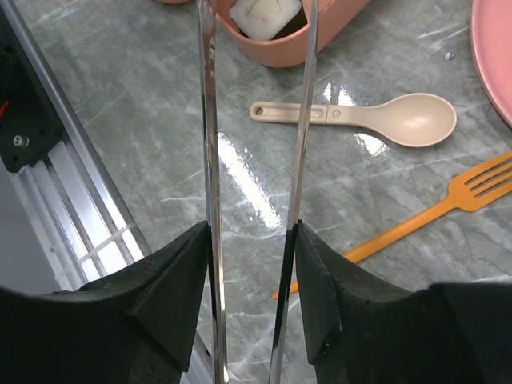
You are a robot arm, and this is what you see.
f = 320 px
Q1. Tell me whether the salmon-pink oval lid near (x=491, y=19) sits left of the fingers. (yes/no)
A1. No

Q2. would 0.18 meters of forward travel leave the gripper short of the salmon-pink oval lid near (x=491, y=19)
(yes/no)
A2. No

